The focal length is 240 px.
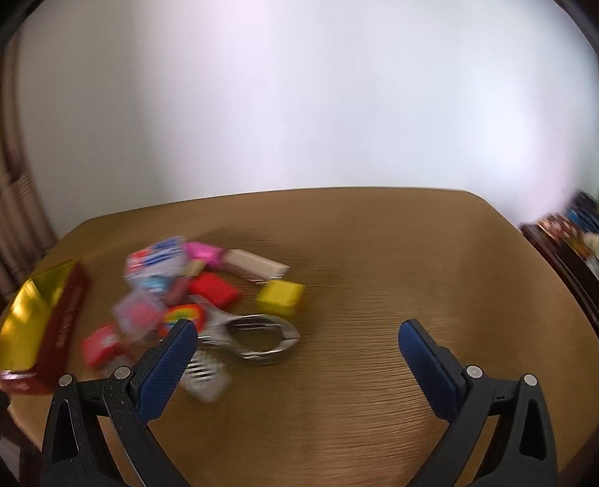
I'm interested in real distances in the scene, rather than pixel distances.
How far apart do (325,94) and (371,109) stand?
88 mm

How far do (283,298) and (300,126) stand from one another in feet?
1.114

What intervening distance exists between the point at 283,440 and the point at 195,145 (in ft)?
1.649

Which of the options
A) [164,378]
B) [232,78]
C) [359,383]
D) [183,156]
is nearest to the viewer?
[164,378]

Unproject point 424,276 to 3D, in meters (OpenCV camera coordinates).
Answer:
(0.130, 0.033, 0.221)

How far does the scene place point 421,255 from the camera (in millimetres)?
248

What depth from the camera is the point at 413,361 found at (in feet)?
0.273

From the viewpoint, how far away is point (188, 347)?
0.296 feet

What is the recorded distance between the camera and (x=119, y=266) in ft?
0.895

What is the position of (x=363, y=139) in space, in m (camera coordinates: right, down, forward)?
(0.123, -0.200, 0.416)

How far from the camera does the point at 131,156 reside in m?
0.438

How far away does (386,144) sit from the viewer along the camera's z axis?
1.363 ft

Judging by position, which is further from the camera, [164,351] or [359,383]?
[359,383]

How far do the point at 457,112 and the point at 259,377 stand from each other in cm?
54.9

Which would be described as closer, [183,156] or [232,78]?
[232,78]

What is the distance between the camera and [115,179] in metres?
0.472

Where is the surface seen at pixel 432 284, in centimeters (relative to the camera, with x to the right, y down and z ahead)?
(13.3, 4.0, 21.0)

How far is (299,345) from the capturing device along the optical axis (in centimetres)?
17.2

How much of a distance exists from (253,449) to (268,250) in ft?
0.687

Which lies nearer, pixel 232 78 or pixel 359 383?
pixel 359 383

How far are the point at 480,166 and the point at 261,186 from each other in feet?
1.661

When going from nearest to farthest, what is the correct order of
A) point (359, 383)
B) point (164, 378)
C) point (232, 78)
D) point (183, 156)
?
point (164, 378) < point (359, 383) < point (232, 78) < point (183, 156)

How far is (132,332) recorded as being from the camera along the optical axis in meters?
0.180
